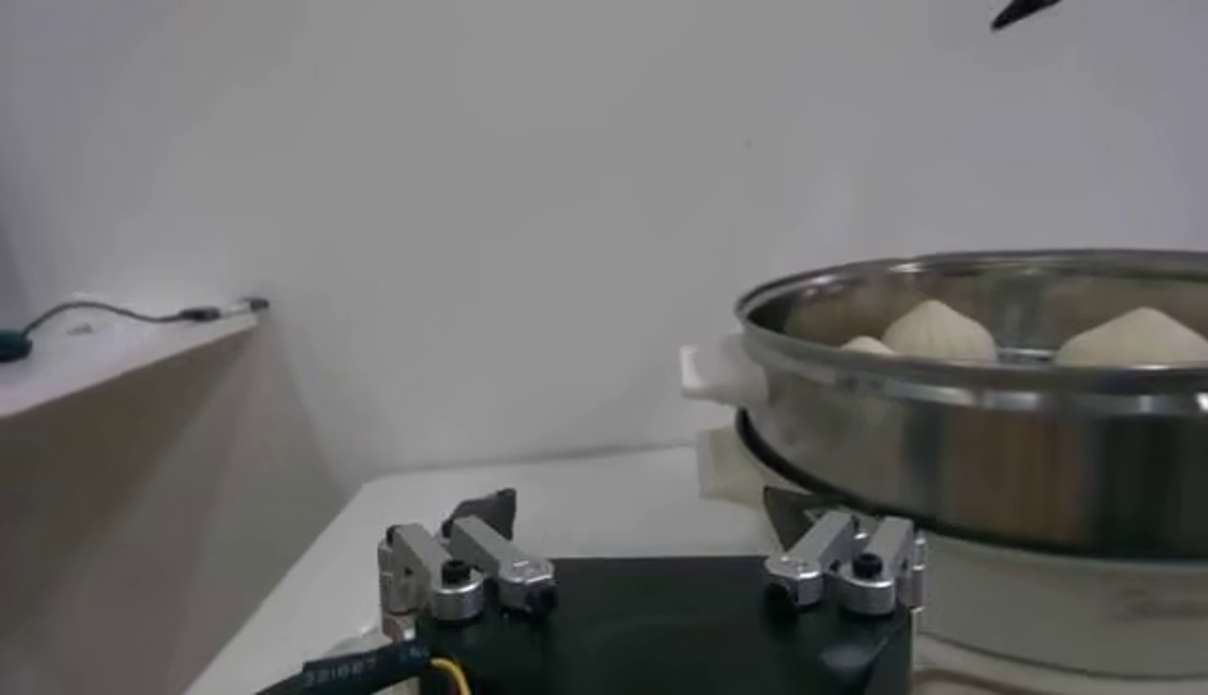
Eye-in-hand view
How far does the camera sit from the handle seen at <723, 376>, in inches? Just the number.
12.9
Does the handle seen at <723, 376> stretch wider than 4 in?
Nope
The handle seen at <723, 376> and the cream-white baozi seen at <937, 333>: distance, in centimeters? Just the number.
16.5
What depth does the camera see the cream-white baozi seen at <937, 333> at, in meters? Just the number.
0.395
